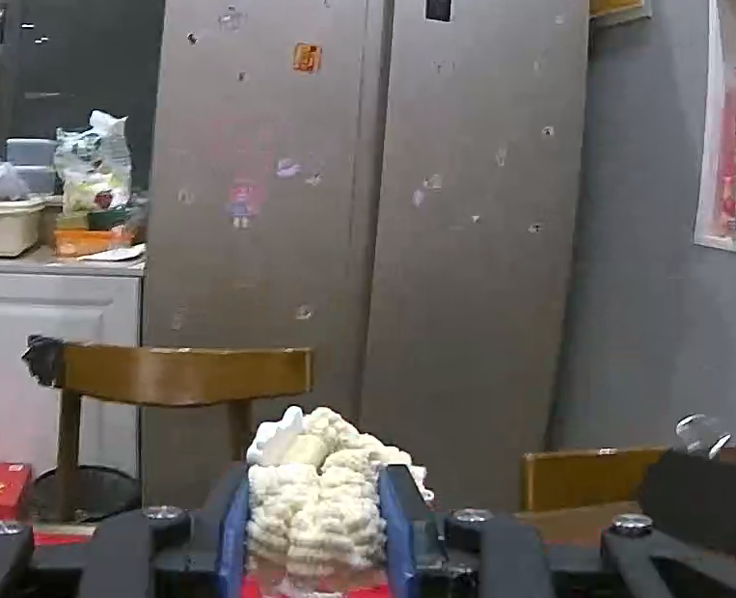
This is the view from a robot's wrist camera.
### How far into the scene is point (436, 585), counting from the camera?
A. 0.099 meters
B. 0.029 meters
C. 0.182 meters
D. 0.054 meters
A

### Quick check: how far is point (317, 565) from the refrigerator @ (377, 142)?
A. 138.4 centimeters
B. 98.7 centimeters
A

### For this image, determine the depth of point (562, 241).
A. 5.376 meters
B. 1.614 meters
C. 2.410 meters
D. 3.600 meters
B

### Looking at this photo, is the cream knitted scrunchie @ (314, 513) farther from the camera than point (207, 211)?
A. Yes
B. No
B

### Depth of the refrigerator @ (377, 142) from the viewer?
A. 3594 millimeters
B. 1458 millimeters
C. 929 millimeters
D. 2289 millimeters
B

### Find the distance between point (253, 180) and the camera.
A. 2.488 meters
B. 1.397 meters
B

